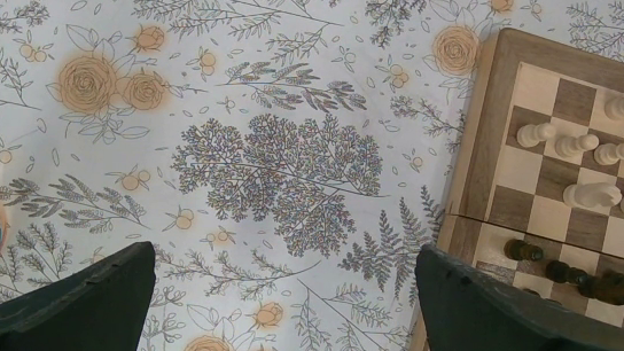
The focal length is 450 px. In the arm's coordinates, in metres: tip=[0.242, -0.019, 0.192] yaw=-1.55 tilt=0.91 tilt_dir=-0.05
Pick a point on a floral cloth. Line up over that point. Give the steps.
Floral cloth: at (234, 92)
Spot straight below the gripper: (261, 230)
Gap right in the image ≈ -0.022 m
Gap up in the image ≈ 0.101 m
Image right, in the arm's axes = (cos(yaw), sin(yaw)) = (cos(-1.55), sin(-1.55)) = (0.021, -1.000)
Image up, in the arm's axes = (-sin(yaw), cos(yaw)) = (1.000, 0.021)
Move = gap right · image right + gap up · image up = -0.022 · (0.021, -1.000) + 0.101 · (1.000, 0.021) = (0.101, 0.024) m
Target = tip + move = (0.242, -0.019) + (0.101, 0.024) = (0.343, 0.005) m
Distance to move = √(0.101² + 0.024²) = 0.104 m
Lined up before the move (within 0.02 m)? 0.104 ≥ 0.02, so no
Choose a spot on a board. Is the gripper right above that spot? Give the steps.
Board: at (535, 80)
Spot straight below the gripper: (261, 230)
Gap right in the image ≈ 0.197 m
Gap up in the image ≈ 0.112 m
Image right, in the arm's axes = (cos(yaw), sin(yaw)) = (cos(-1.55), sin(-1.55)) = (0.021, -1.000)
Image up, in the arm's axes = (-sin(yaw), cos(yaw)) = (1.000, 0.021)
Move = gap right · image right + gap up · image up = 0.197 · (0.021, -1.000) + 0.112 · (1.000, 0.021) = (0.116, -0.195) m
Target = tip + move = (0.242, -0.019) + (0.116, -0.195) = (0.358, -0.214) m
Distance to move = √(0.116² + (-0.195)²) = 0.227 m
Lined up (within 0.02 m)? 0.227 ≥ 0.02, so no
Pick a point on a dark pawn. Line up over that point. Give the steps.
Dark pawn: at (517, 250)
Spot straight below the gripper: (261, 230)
Gap right in the image ≈ 0.179 m
Gap up in the image ≈ -0.012 m
Image right, in the arm's axes = (cos(yaw), sin(yaw)) = (cos(-1.55), sin(-1.55)) = (0.021, -1.000)
Image up, in the arm's axes = (-sin(yaw), cos(yaw)) = (1.000, 0.021)
Move = gap right · image right + gap up · image up = 0.179 · (0.021, -1.000) + (-0.012) · (1.000, 0.021) = (-0.008, -0.179) m
Target = tip + move = (0.242, -0.019) + (-0.008, -0.179) = (0.234, -0.198) m
Distance to move = √((-0.008)² + (-0.179)²) = 0.179 m
Lined up before the move (within 0.02 m)? 0.179 ≥ 0.02, so no
